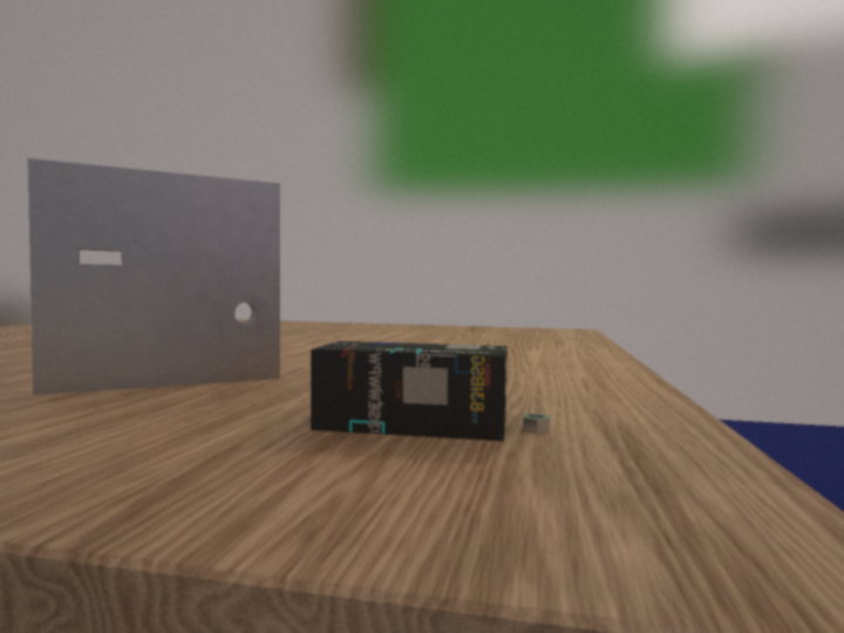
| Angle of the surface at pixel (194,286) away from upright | 0 deg |
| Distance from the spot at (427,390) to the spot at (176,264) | 22 centimeters |
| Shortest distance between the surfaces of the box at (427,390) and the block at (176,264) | 12 centimeters |
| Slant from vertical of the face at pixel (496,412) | 0 deg |
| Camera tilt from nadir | 87 deg |
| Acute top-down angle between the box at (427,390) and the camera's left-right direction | 9 deg |
